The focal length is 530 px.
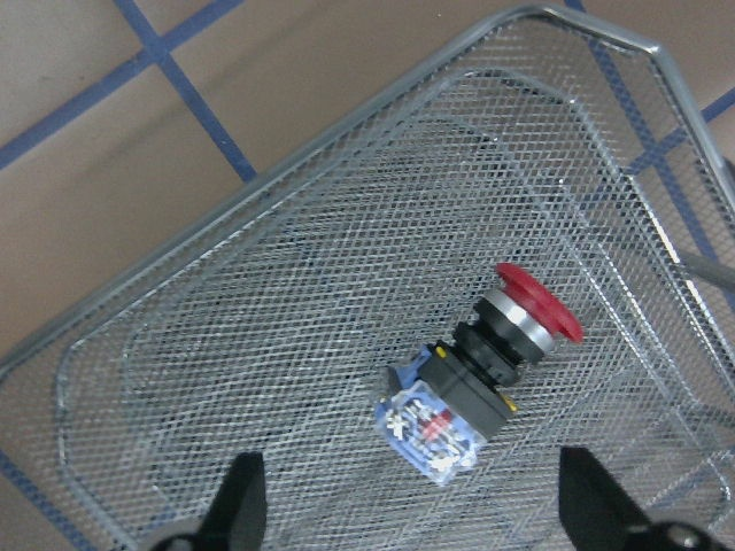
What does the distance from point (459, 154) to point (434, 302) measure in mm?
95

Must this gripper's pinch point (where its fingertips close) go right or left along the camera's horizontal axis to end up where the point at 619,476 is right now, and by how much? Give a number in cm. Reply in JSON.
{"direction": "right", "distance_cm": 14.3}

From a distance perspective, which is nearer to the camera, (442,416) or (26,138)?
(442,416)

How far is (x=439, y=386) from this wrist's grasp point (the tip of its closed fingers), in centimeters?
5.7

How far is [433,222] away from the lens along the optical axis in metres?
0.317

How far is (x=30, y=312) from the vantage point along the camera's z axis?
0.329 metres

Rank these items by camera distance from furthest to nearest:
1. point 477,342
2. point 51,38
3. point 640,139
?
point 640,139 > point 51,38 > point 477,342

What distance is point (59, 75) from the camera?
31.1cm

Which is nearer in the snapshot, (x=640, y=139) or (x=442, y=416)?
(x=442, y=416)

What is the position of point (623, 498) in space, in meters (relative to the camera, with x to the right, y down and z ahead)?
(0.056, 0.049, 0.118)

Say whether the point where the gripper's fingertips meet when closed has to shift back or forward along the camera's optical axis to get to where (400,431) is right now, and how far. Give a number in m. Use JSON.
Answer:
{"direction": "forward", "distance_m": 0.058}

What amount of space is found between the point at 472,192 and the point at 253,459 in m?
0.227

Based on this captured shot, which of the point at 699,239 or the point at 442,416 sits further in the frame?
the point at 699,239

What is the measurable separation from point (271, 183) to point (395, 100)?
53mm

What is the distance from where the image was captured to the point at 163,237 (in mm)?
334

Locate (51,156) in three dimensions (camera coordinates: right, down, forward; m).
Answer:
(-0.190, -0.071, 0.317)

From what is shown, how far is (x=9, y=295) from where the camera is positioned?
0.326m

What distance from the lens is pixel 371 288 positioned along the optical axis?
312mm

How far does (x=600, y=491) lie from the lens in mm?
122

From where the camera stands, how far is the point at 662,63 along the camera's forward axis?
0.554ft

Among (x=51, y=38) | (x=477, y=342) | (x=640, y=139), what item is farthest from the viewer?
(x=640, y=139)

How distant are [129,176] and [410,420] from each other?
23.0cm

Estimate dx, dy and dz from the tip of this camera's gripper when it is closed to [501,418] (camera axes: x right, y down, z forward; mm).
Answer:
(42, 1, 60)

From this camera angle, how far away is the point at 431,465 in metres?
0.220

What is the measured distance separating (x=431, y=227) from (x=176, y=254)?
16.8 centimetres

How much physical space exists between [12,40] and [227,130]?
0.129m

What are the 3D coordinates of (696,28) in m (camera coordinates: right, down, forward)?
(0.222, -0.169, 0.361)
